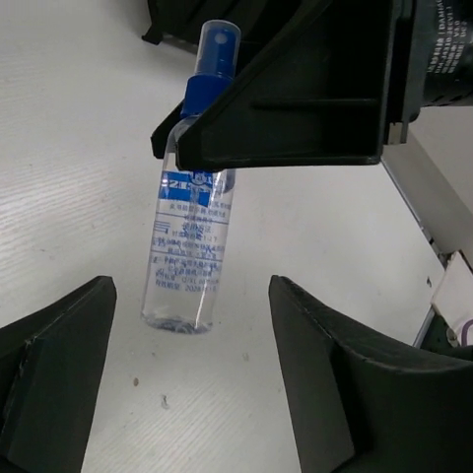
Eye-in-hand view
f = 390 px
Teleop check — nudging the hand 0.046 m forward, would it still be short of the blue cap?
Answer:
yes
I'm aiming for the blue cap: left or right from here?
Answer:
right
